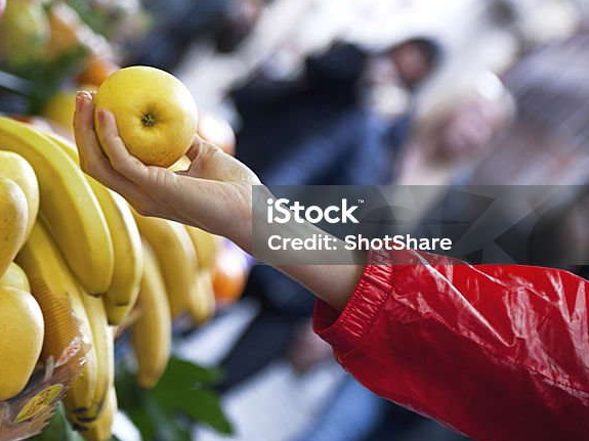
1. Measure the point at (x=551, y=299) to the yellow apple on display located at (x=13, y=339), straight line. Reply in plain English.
Around 37.0 cm, point to point.
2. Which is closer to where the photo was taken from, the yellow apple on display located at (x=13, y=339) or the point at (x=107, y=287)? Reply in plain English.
The yellow apple on display located at (x=13, y=339), I think.
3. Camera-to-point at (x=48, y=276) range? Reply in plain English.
Approximately 88.9 cm.
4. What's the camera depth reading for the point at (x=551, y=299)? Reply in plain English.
I'd say 88.2 cm.
